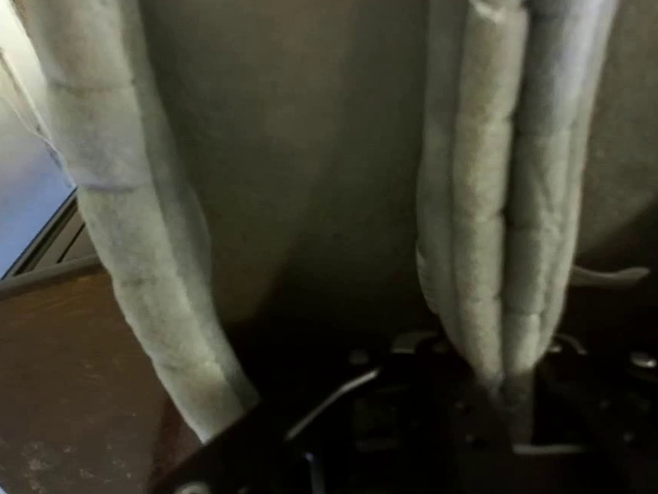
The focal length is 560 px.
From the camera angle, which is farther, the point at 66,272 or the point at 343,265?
the point at 66,272

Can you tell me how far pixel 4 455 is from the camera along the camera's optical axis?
0.956 ft

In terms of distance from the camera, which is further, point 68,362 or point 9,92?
point 9,92

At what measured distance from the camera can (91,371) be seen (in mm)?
269

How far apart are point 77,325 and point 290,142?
6.74 inches

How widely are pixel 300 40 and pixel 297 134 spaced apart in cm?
2.0

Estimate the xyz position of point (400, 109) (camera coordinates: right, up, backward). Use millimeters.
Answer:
(16, 30, -123)

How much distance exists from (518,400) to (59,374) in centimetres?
22.5

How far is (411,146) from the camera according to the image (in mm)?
127

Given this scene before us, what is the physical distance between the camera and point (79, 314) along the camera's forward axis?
252mm

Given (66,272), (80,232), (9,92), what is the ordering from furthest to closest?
(9,92) > (80,232) > (66,272)

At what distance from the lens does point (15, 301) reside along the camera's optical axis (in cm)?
24.7

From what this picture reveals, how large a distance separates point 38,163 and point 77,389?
0.72 meters

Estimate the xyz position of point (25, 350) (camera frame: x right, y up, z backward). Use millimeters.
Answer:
(-135, -46, -260)

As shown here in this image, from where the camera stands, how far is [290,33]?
0.388ft

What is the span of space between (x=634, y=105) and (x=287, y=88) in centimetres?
7.8

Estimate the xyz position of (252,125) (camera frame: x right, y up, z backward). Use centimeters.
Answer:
(-1.7, 2.8, -12.9)

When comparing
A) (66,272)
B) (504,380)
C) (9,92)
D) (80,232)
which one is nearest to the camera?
(504,380)

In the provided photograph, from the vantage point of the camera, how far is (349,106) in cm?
12.5

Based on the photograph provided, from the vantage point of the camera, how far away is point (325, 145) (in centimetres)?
13.0

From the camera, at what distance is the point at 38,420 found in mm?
282

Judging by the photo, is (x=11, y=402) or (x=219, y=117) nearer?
(x=219, y=117)

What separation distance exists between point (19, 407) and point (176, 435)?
7.4 centimetres
